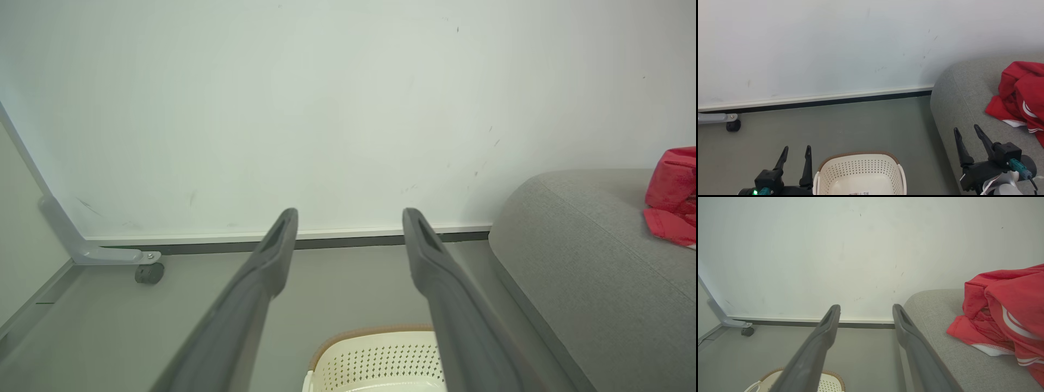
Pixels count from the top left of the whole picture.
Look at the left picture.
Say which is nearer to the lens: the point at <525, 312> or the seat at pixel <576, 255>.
The seat at pixel <576, 255>
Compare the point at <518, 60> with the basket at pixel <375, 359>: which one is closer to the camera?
The basket at pixel <375, 359>
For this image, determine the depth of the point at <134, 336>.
55.0 centimeters
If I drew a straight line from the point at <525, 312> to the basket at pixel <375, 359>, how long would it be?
38.7 centimeters
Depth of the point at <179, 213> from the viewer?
68.2 centimeters
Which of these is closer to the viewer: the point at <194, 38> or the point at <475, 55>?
The point at <194, 38>
